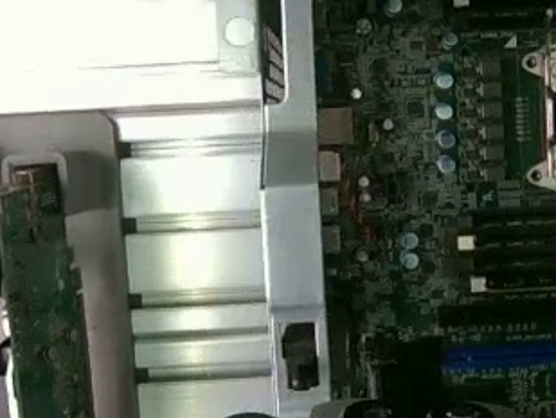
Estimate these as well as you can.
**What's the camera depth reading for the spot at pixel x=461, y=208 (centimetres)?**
Around 34.5 centimeters.

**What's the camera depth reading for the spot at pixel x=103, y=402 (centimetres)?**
Around 39.0 centimeters.

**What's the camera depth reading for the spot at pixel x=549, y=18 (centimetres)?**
Around 33.0 centimeters.

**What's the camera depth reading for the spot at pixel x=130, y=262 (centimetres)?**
Around 38.5 centimeters.

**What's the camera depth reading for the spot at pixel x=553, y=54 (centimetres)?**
Around 33.2 centimeters.

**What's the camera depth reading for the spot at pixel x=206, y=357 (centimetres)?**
Around 38.5 centimeters.

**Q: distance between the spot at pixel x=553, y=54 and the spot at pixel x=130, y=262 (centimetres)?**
Around 24.1 centimeters.

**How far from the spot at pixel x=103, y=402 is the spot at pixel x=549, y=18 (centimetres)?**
Around 30.1 centimeters.

